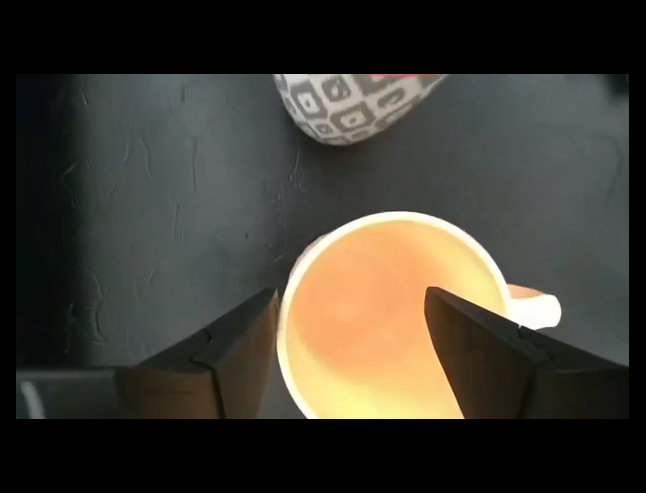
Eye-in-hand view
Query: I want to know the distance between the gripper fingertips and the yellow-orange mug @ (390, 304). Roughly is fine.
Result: Approximately 0.07 m
